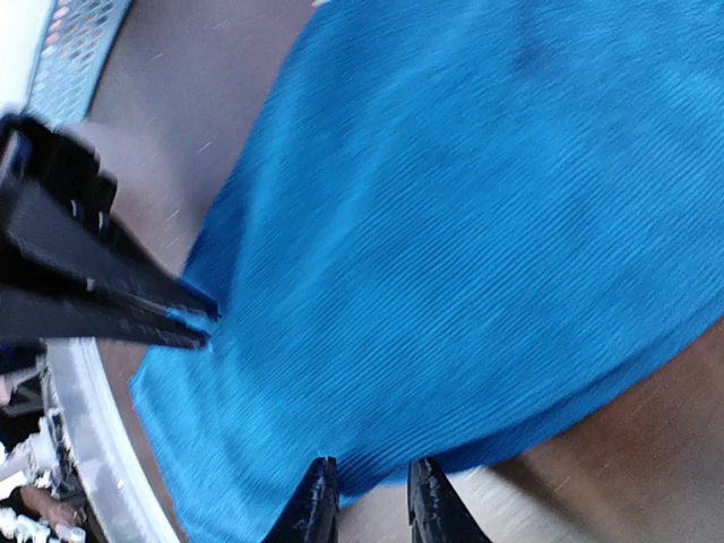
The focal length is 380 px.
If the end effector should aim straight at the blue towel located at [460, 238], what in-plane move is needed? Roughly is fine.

Go 1 in to the right and 2 in up.

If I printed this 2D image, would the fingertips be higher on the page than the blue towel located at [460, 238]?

No.

